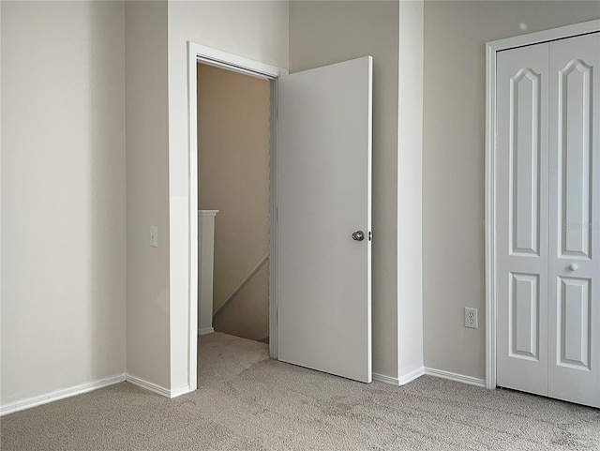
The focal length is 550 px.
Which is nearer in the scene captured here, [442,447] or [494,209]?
[442,447]

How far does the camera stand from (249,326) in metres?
5.30

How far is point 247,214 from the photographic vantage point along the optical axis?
5281 millimetres

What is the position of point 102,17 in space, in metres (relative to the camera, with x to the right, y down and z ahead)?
(-1.15, -1.22, 3.24)

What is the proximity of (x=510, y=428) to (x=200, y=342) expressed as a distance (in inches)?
95.5

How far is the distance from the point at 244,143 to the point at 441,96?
2329mm

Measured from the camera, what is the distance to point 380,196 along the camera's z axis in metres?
3.37

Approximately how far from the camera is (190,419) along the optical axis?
2.75 metres

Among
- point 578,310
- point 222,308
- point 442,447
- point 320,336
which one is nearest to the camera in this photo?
point 442,447

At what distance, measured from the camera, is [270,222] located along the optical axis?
3.87m

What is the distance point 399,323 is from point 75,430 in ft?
6.00

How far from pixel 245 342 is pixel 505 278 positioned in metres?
2.03

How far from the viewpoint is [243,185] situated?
5.30 meters

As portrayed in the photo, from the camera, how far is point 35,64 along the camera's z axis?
9.68 ft

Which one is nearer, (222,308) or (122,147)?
(122,147)

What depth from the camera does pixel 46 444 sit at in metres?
2.47

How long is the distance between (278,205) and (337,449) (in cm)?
177

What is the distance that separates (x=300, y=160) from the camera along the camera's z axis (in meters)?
3.60

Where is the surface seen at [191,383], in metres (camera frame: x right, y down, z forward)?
(-0.62, 0.90, 3.17)

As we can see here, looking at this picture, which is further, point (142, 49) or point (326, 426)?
point (142, 49)

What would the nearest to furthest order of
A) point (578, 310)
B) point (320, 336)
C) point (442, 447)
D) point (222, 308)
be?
point (442, 447) → point (578, 310) → point (320, 336) → point (222, 308)

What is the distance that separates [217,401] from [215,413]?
165 millimetres

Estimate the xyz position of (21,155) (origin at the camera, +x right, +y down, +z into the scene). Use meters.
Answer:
(-1.46, -0.37, 2.90)
